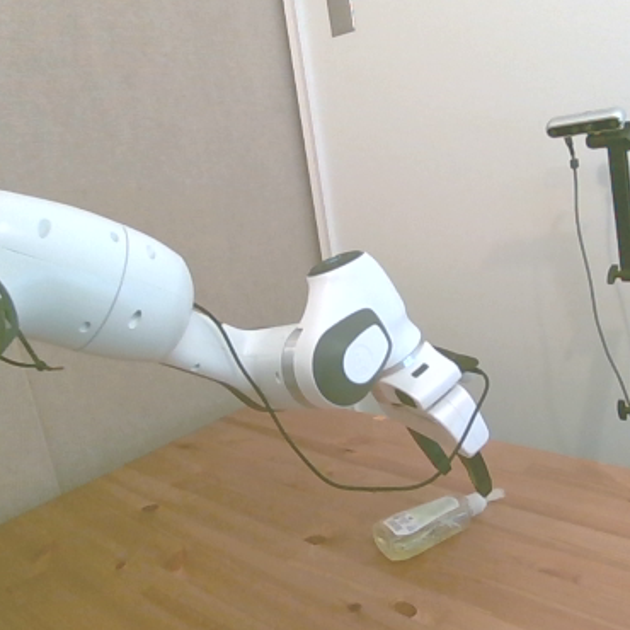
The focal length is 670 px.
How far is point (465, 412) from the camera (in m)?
0.74
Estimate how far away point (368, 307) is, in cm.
71.7
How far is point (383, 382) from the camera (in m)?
0.76
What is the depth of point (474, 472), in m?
0.81
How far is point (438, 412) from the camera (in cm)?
73.1
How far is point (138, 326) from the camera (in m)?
0.52
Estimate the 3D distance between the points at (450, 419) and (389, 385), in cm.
7.9
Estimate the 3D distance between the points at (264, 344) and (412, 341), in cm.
16.7
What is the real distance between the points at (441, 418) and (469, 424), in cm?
3.4
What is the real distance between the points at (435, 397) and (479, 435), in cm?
7.0
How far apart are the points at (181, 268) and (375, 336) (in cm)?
22.5
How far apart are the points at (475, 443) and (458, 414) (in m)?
0.04
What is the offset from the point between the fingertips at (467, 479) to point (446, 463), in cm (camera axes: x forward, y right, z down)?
3.1, -2.3, -1.3
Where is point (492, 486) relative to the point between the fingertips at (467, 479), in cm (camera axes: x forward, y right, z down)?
-4.2, 2.6, -0.1
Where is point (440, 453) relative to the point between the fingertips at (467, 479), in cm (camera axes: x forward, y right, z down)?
2.3, -3.3, -2.9
